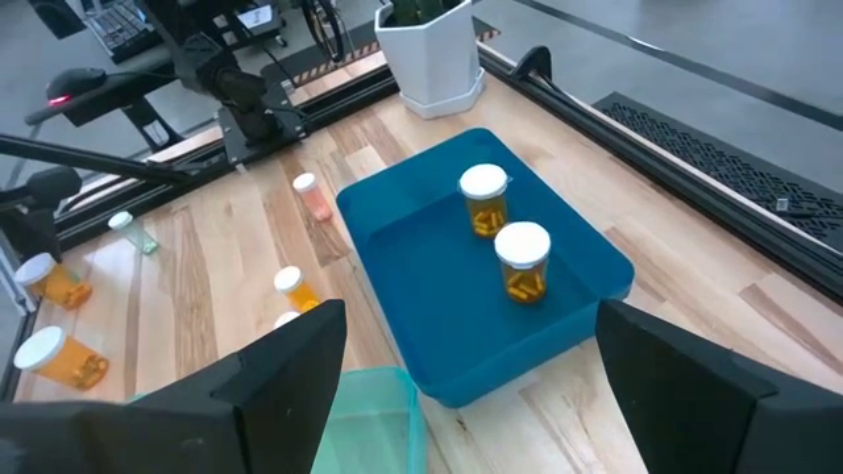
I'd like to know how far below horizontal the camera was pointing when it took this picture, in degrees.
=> 45°
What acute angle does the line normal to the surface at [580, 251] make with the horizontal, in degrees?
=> 6°
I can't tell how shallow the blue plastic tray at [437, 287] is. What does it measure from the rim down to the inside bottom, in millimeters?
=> 65 mm
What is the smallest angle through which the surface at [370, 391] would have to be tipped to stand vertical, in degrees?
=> 1°
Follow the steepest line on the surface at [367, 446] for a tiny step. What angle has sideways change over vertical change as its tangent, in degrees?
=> 88°
